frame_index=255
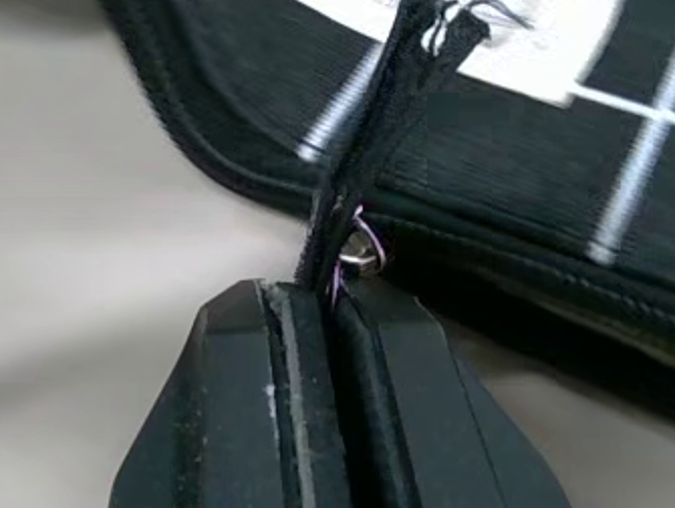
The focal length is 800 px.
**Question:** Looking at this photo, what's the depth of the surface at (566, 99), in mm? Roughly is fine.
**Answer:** About 115 millimeters

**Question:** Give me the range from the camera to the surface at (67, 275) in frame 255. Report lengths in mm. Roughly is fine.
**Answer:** About 112 millimeters

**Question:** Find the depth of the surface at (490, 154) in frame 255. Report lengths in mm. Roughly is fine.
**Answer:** About 109 millimeters

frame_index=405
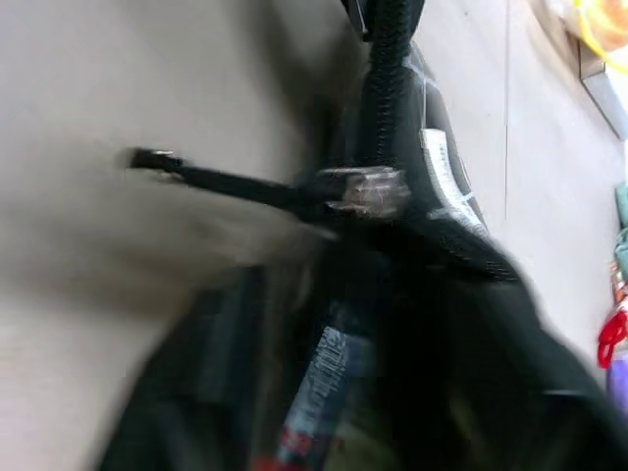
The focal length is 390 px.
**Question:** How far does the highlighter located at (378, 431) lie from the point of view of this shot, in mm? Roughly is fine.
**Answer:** About 93 millimeters

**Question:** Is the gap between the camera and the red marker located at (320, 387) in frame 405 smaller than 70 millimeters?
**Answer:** No

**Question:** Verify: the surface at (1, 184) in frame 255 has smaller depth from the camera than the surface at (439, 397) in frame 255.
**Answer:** No

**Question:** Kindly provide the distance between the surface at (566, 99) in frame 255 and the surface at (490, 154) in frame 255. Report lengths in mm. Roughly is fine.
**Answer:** About 15 millimeters

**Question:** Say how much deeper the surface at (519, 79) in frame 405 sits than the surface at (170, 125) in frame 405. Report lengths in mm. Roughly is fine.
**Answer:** About 221 millimeters

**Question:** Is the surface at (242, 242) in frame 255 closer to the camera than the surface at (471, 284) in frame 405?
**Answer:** No

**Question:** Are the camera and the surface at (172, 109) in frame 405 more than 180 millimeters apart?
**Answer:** No

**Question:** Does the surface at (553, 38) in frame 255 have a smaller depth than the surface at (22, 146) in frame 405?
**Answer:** No

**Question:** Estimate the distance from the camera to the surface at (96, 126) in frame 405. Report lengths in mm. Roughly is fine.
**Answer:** About 109 millimeters

